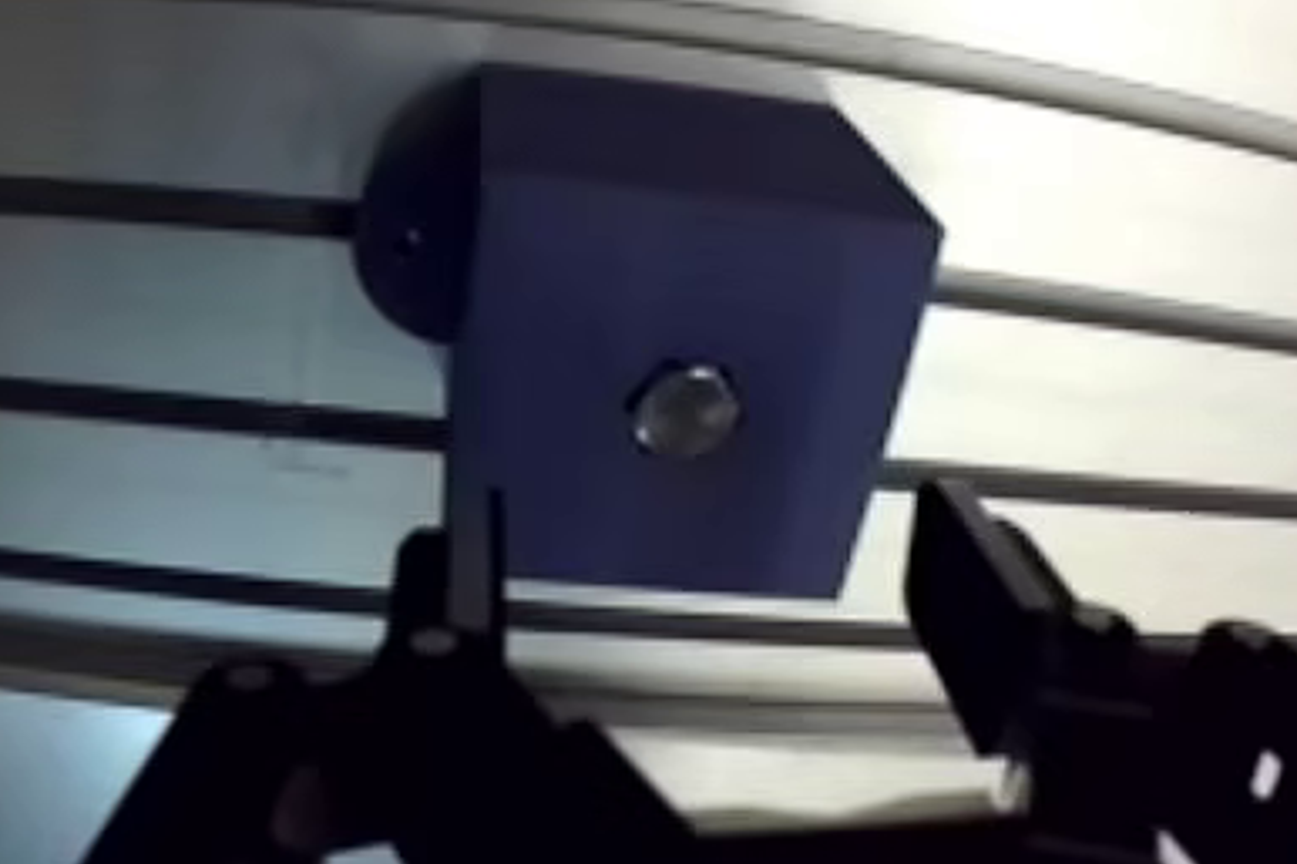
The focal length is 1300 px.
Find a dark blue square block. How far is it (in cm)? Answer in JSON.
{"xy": [710, 233], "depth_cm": 19.7}
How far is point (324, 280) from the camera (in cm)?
27.7
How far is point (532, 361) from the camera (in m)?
0.207
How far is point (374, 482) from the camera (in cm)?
30.3
